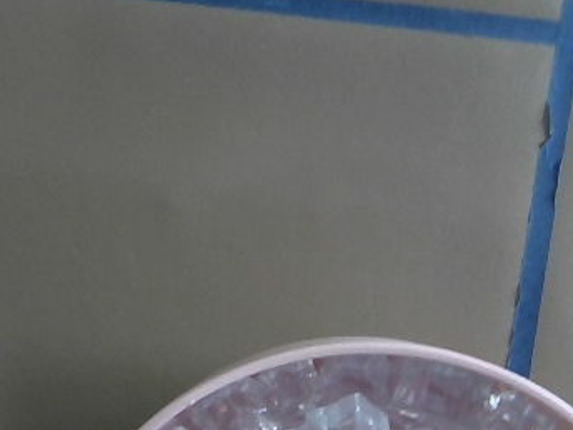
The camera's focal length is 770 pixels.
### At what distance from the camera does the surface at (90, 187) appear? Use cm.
About 32.6 cm from the camera.

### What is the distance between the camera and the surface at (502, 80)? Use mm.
Roughly 328 mm.

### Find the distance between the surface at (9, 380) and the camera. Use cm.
Looks like 33.2 cm.

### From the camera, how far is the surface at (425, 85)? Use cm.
Roughly 32.7 cm.

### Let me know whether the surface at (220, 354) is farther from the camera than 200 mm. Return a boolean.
true

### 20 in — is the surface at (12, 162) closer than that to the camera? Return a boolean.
true

